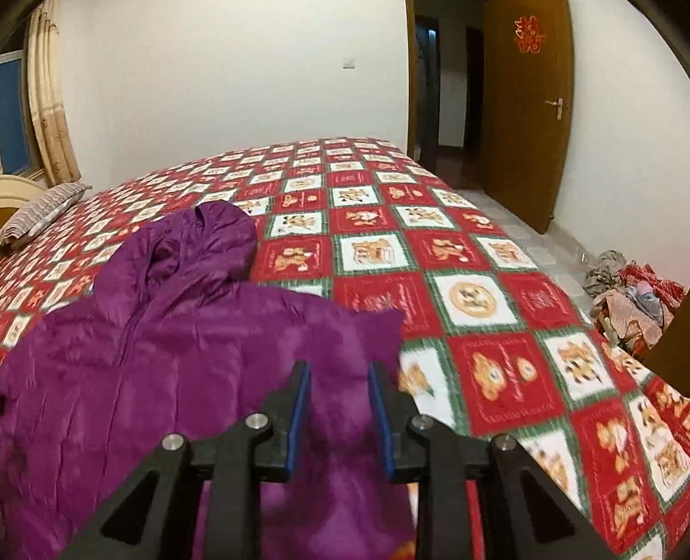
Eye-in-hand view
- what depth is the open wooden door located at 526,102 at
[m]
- roughly 1.417 m
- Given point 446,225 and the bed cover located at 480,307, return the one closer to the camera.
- the bed cover located at 480,307
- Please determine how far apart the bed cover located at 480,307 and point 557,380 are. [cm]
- roughly 10.9 cm
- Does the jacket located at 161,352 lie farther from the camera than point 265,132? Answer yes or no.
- no
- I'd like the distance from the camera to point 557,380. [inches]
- roughly 7.1 in
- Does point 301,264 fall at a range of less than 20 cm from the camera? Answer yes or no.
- no
